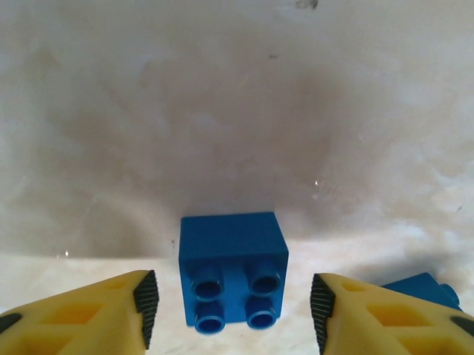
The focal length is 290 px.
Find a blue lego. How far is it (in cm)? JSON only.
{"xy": [232, 254], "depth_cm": 8.2}
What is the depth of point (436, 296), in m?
0.12
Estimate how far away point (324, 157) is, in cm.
9.0
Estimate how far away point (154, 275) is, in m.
0.09
